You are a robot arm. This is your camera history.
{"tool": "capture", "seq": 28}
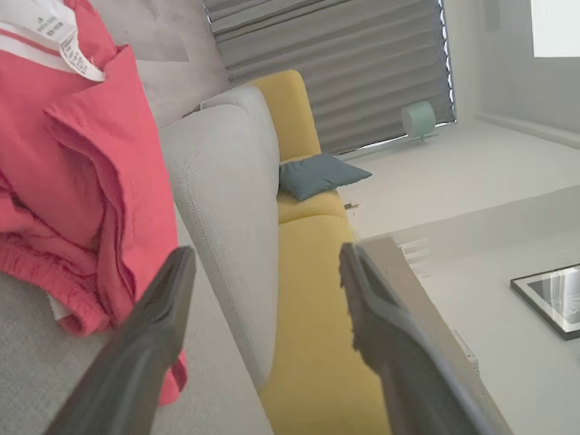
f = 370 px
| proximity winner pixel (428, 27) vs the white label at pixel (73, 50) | The white label at pixel (73, 50) |
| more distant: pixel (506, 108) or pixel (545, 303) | Pixel (506, 108) |
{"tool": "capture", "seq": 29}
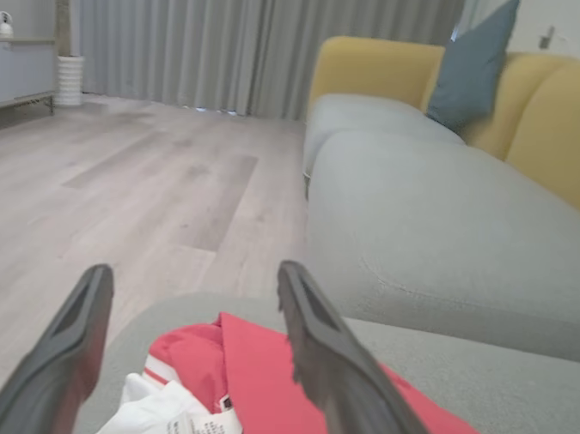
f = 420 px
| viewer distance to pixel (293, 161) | 249 cm |
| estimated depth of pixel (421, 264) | 65 cm |
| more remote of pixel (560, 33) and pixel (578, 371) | Pixel (560, 33) |
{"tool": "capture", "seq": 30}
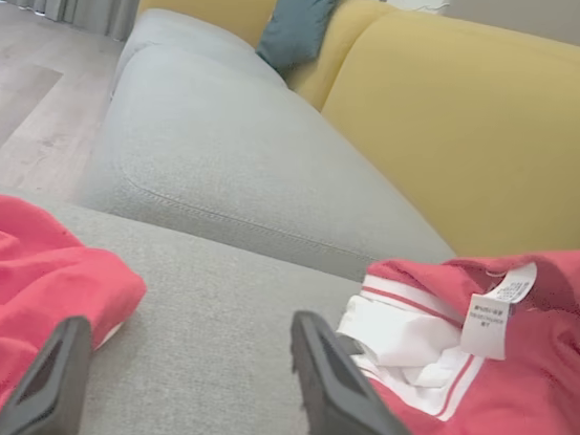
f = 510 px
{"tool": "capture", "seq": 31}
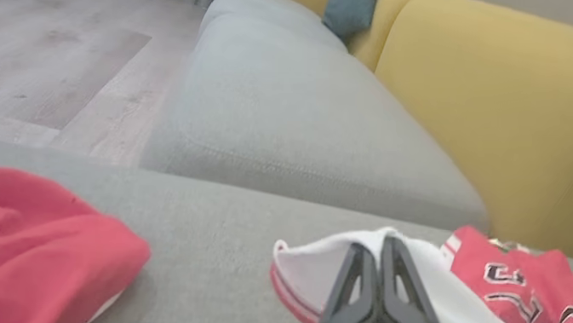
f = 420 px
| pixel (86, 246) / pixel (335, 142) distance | 47 cm |
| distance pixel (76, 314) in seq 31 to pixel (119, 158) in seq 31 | 100 cm |
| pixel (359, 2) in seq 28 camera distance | 340 cm |
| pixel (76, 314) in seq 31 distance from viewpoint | 21 cm |
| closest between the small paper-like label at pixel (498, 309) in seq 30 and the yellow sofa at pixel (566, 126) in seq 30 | The small paper-like label |
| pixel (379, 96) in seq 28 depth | 372 cm |
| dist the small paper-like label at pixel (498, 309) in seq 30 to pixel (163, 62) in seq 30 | 109 cm |
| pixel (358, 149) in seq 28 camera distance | 390 cm |
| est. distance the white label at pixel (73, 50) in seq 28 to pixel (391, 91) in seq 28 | 386 cm |
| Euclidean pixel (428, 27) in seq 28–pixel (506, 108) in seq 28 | 104 cm |
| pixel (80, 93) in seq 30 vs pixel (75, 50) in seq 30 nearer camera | Pixel (80, 93) in seq 30 |
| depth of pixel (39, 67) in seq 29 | 242 cm |
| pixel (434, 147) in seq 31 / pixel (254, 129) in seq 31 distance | 42 cm |
